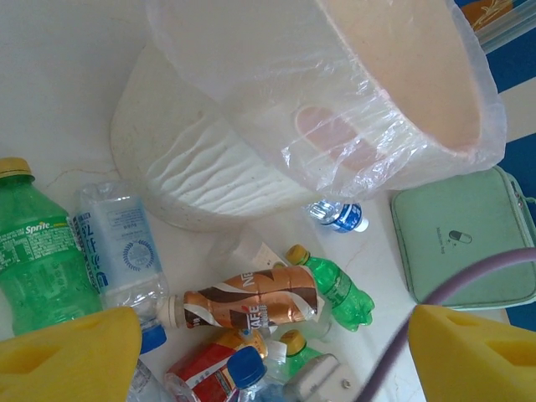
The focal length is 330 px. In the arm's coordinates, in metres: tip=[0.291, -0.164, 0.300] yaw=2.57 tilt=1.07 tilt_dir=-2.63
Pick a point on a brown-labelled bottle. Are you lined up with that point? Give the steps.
Brown-labelled bottle: at (251, 306)
Spot straight below the gripper: (67, 343)
Offset right in the image ~ 0.139 m
Offset up in the image ~ 0.036 m
Image right, in the arm's axes = (cos(yaw), sin(yaw)) = (cos(2.57), sin(2.57)) = (-0.841, 0.541)
Image up, in the arm's axes = (-sin(yaw), cos(yaw)) = (-0.541, -0.841)
Move = offset right * image right + offset up * image up = 0.139 * (-0.841, 0.541) + 0.036 * (-0.541, -0.841) = (-0.136, 0.045) m
New position = tip + move = (0.291, -0.164) + (-0.136, 0.045) = (0.155, -0.119) m
Length of the move = sqrt((-0.136)**2 + 0.045**2) = 0.143 m
Lined up (within 0.02 m)? 0.143 >= 0.02, so no
